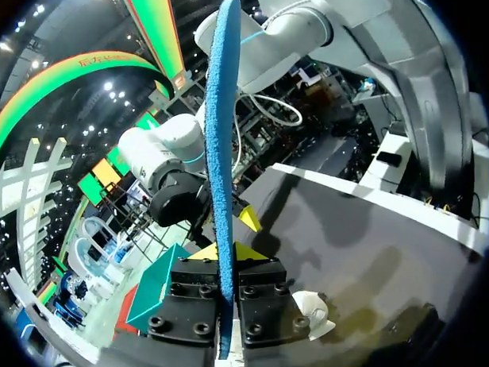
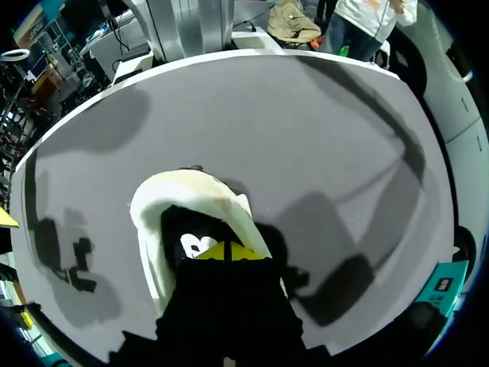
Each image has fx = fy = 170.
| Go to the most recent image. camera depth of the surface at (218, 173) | 0.19 m |
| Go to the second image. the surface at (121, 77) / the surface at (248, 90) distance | 0.70 m |
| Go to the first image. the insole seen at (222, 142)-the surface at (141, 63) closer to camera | the insole seen at (222, 142) |
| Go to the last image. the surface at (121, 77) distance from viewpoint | 0.49 m |
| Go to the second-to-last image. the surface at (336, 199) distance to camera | 0.45 m |
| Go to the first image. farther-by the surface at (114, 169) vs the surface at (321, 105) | 2.00 m |
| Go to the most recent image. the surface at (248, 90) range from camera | 0.23 m |
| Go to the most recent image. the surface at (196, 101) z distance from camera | 0.22 m |
